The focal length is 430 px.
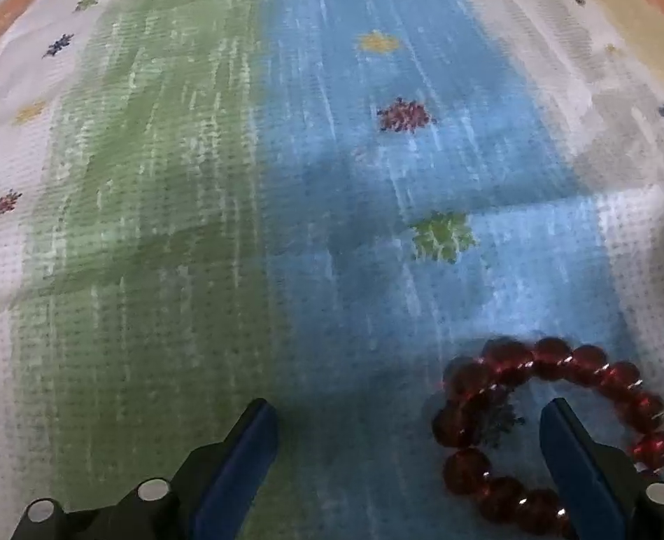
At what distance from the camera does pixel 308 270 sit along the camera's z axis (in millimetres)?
135

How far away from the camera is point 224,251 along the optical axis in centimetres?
14.0

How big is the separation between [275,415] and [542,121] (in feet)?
0.505

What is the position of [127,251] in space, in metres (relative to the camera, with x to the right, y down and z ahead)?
(-0.074, -0.007, 0.143)

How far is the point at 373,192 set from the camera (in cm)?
14.7

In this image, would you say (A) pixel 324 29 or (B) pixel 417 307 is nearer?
(B) pixel 417 307

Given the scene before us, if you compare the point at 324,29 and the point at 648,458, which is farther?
the point at 324,29

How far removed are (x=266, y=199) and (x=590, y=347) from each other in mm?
118

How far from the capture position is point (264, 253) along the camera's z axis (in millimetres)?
139

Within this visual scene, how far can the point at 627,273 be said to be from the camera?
0.125 meters

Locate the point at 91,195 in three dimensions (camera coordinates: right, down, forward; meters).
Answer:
(-0.100, -0.031, 0.156)

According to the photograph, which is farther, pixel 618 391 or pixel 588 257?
pixel 588 257

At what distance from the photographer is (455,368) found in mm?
118

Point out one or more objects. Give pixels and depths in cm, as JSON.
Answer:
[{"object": "striped cloth", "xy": [331, 150], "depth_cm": 15.7}]

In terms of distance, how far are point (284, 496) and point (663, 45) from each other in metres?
0.332

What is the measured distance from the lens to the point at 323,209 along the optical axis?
145 millimetres

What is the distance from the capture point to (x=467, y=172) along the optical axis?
14.8 cm

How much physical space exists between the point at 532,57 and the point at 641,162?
0.253ft
